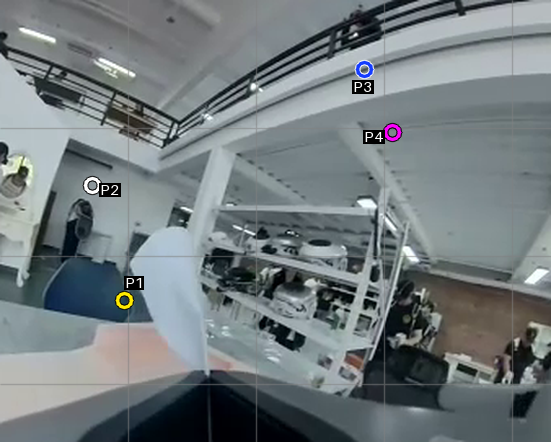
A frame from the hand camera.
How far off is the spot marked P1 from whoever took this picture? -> Somewhere near 3.4 feet.
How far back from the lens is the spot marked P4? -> The spot marked P4 sits about 8.0 feet away.
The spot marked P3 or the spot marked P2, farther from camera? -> The spot marked P2 lies farther out.
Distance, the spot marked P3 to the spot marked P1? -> Straight line: 7.5 feet.
